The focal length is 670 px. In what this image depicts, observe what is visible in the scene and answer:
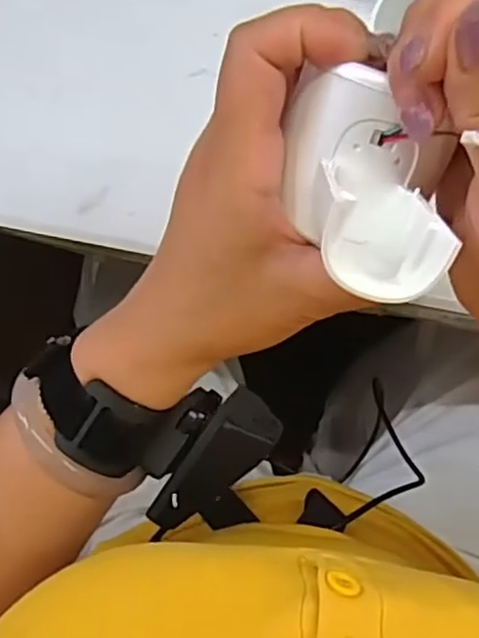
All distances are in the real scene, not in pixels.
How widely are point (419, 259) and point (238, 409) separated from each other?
122 millimetres

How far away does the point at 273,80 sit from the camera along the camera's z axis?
214 millimetres

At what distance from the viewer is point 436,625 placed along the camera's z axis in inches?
8.93

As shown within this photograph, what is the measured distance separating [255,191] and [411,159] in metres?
0.051

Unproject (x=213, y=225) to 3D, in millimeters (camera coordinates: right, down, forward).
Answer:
(-9, -32, 228)

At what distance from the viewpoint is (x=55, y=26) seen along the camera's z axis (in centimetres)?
39.0

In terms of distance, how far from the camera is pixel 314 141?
0.737ft

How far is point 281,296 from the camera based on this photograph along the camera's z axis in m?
0.234

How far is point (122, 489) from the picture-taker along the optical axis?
0.290 m

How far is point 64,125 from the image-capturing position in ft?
1.259

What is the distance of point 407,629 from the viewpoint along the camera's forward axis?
225mm

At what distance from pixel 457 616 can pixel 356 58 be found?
0.189 meters

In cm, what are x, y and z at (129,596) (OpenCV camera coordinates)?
(-4.0, 10.0, 23.9)

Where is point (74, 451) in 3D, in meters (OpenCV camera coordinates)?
(-0.066, 0.053, 0.263)

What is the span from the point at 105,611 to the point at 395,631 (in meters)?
0.099

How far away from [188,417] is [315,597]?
0.294 feet

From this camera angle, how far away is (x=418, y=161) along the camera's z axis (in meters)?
0.219
